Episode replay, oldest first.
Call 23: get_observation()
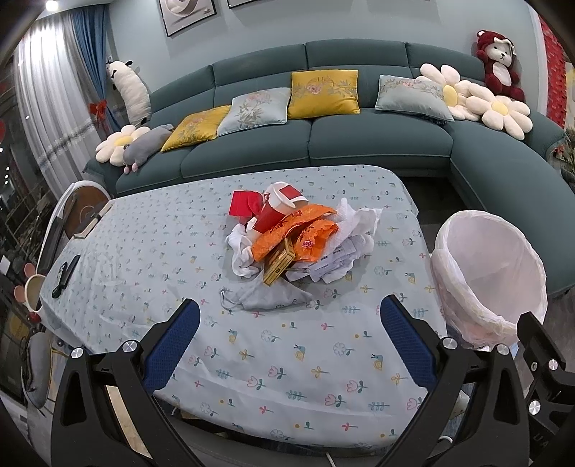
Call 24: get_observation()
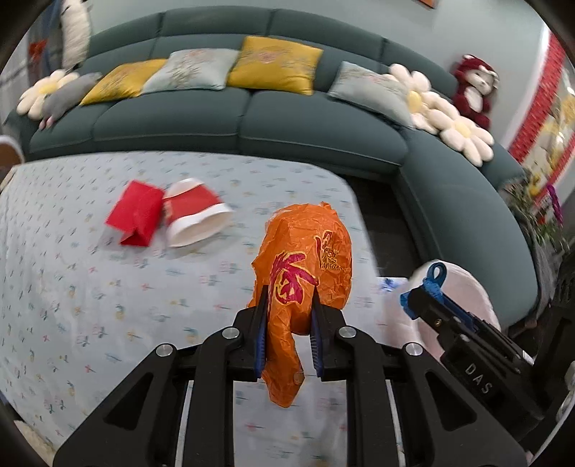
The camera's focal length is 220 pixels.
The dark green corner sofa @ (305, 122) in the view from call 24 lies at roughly 74.9 cm from the camera.
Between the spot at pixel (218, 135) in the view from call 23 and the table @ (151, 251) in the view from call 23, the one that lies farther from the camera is the spot at pixel (218, 135) in the view from call 23.
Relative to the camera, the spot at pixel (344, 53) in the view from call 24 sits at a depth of 97.1 cm.
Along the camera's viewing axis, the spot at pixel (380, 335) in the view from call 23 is 24.1 cm out.
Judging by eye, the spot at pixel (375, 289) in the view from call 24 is 27.7 cm from the camera.
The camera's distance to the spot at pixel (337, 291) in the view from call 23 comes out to 30.4 cm.
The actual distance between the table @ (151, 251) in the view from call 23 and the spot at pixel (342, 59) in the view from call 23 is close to 152.8 cm.
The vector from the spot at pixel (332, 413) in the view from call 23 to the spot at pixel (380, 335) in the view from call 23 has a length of 11.4 cm.
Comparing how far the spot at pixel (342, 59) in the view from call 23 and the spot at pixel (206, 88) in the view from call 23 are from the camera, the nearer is the spot at pixel (342, 59) in the view from call 23.
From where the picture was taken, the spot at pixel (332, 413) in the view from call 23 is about 18.3 cm away.
